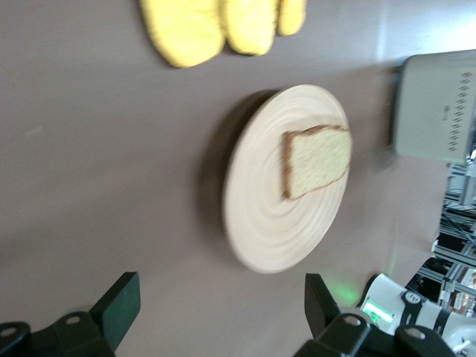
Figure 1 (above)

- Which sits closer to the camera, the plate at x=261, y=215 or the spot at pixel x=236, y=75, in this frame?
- the spot at pixel x=236, y=75
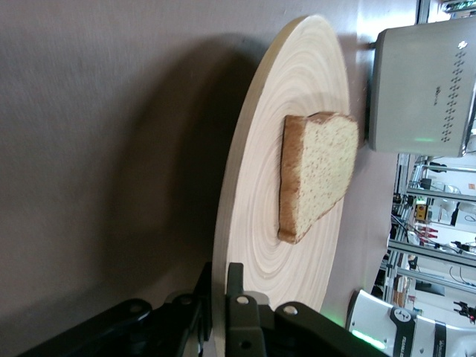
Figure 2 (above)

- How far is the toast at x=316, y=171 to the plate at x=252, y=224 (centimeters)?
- approx. 8.6 centimeters
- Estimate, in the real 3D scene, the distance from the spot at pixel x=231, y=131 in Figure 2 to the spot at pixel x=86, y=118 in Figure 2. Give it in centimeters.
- approx. 11.1 centimeters
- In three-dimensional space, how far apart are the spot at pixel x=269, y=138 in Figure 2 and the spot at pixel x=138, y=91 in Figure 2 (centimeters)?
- approx. 9.8 centimeters
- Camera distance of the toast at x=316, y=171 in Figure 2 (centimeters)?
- approx. 25.8 centimeters
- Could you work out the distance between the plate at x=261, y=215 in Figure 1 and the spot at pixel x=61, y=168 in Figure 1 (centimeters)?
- approx. 27.4 centimeters
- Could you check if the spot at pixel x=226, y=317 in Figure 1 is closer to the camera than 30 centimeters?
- no
